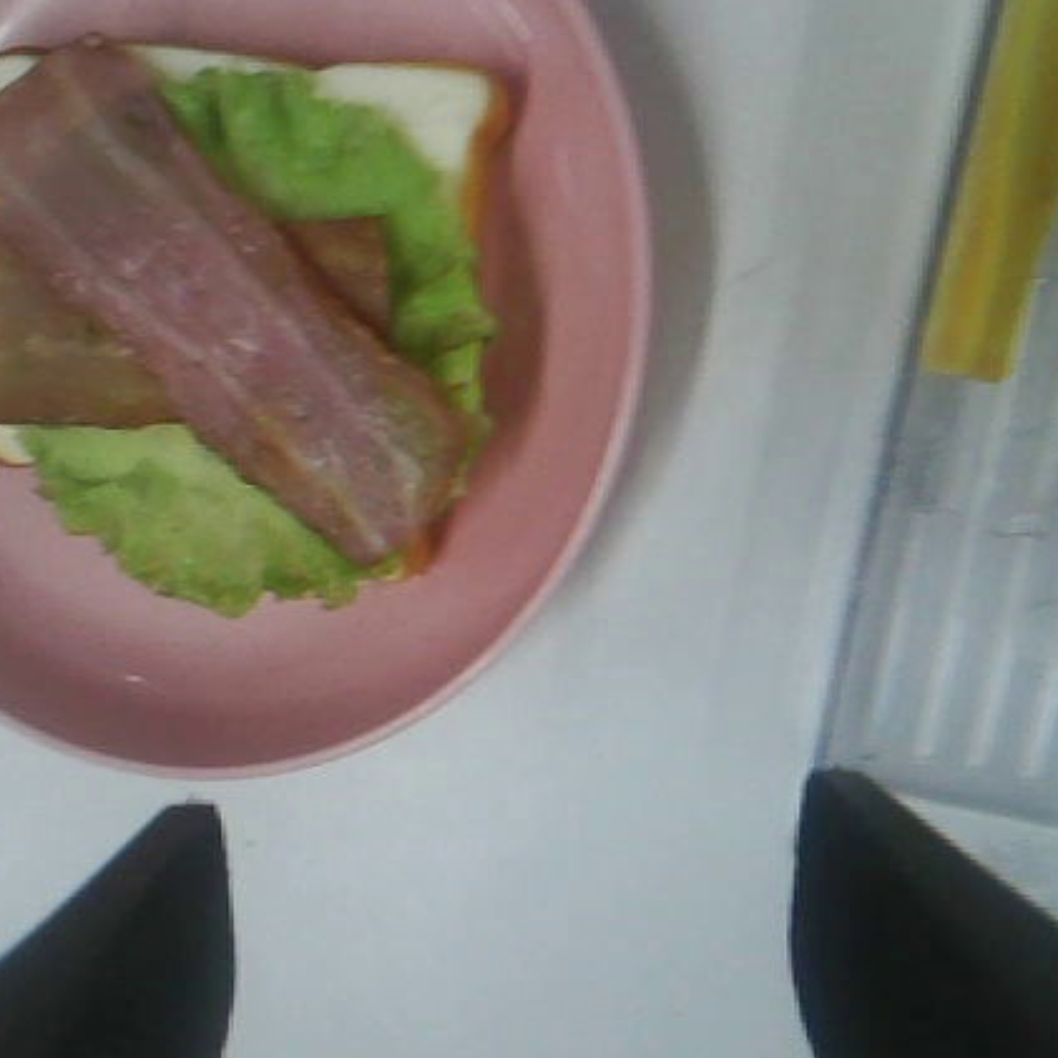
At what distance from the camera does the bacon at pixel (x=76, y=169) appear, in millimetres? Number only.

268

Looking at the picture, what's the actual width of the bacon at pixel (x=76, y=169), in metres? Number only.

0.041

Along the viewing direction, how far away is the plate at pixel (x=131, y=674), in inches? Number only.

12.1

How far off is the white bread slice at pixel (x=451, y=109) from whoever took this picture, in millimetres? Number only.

259

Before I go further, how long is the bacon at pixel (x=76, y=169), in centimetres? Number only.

13.1

